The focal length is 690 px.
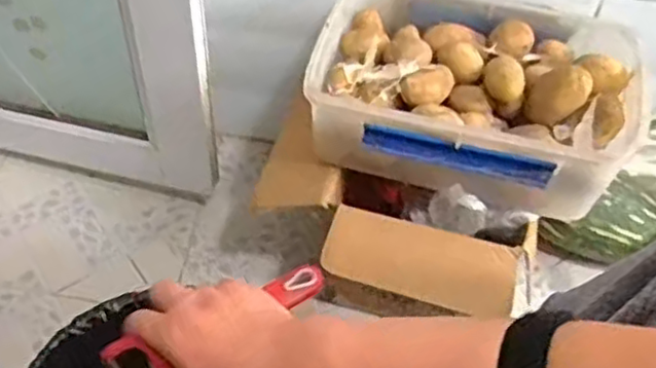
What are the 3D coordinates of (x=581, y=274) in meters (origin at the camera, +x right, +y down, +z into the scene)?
(0.318, 0.117, 0.922)

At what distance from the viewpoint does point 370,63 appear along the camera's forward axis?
0.757 m

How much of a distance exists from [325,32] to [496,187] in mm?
237

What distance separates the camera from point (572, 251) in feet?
2.972

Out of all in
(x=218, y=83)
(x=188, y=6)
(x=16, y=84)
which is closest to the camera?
(x=188, y=6)

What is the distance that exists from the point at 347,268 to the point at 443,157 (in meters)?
0.142

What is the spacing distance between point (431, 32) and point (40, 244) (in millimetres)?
564

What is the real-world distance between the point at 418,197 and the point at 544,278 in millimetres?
252

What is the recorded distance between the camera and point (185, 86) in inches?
30.37

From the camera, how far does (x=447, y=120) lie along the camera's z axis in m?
0.672

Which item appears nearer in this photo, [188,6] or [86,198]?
[188,6]

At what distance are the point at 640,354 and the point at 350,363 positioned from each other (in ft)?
0.466

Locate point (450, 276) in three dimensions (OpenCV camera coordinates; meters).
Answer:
(0.112, 0.086, 0.659)

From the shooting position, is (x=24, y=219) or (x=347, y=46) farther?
(x=24, y=219)

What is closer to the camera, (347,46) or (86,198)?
(347,46)

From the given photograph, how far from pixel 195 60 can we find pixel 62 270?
0.344 meters

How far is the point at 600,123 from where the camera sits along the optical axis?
0.732 meters

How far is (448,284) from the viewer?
0.650 meters

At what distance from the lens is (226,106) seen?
1001 mm

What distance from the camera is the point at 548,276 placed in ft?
3.064

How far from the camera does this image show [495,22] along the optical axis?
0.800 m

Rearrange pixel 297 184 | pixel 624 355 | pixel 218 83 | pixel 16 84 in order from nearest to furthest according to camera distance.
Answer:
pixel 624 355 < pixel 297 184 < pixel 16 84 < pixel 218 83

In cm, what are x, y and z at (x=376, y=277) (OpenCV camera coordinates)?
(4.4, 8.7, 65.4)
